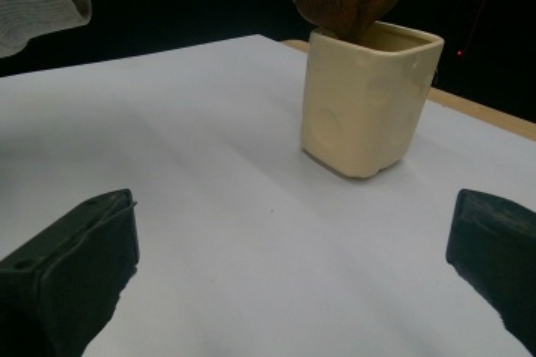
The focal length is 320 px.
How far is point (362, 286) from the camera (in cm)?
19.8
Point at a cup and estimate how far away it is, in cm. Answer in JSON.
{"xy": [368, 101], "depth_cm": 23.0}
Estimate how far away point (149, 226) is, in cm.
23.3
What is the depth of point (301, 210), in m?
0.250
